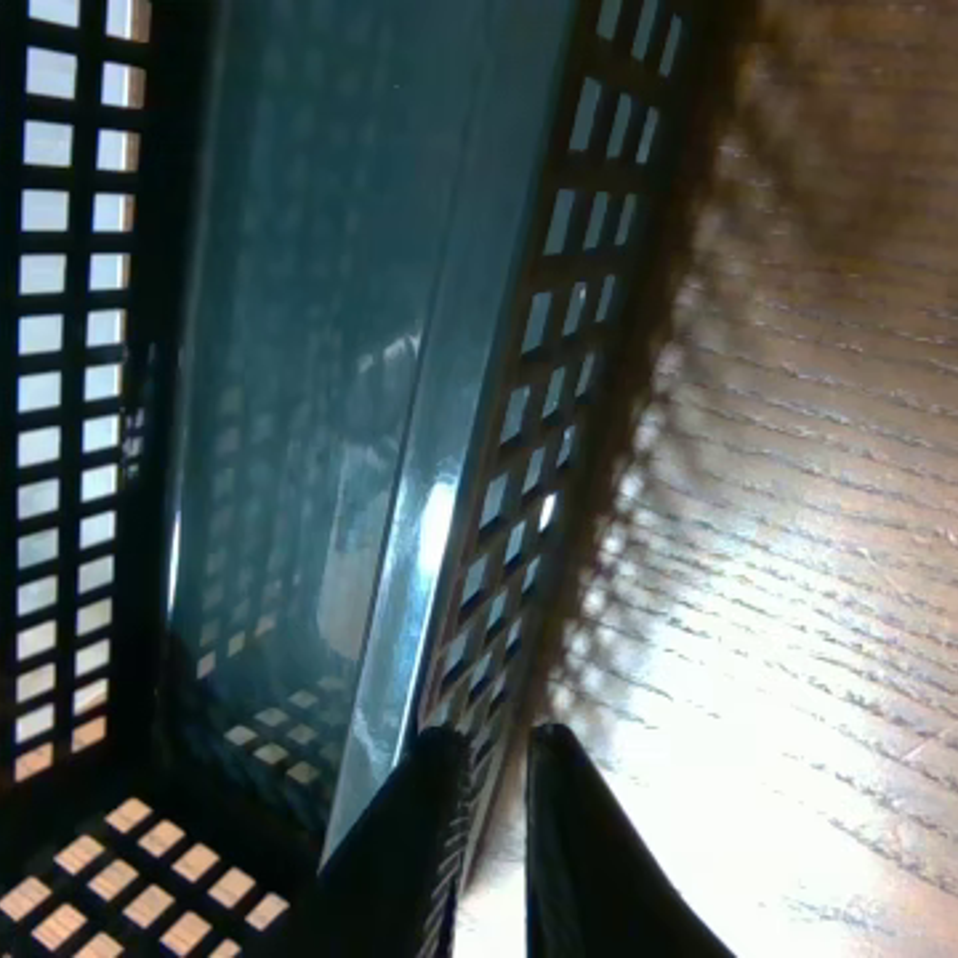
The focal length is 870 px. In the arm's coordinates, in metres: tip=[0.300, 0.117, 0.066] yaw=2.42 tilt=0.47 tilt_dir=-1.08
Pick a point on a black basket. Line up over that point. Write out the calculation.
Black basket: at (184, 264)
Going straight down, the gripper lands at: (676, 560)
Gap right in the image ≈ -0.116 m
Gap up in the image ≈ 0.053 m
Image right, in the arm's axes = (cos(yaw), sin(yaw)) = (cos(2.42), sin(2.42)) = (-0.751, 0.661)
Image up, in the arm's axes = (-sin(yaw), cos(yaw)) = (-0.661, -0.751)
Move = gap right * image right + gap up * image up = -0.116 * (-0.751, 0.661) + 0.053 * (-0.661, -0.751) = (0.052, -0.116) m
Target = tip + move = (0.300, 0.117) + (0.052, -0.116) = (0.352, 0.001) m
Length of the move = sqrt(0.052^2 + (-0.116)^2) = 0.127 m
Lined up to begin with (within 0.02 m)? 0.127 >= 0.02, so no
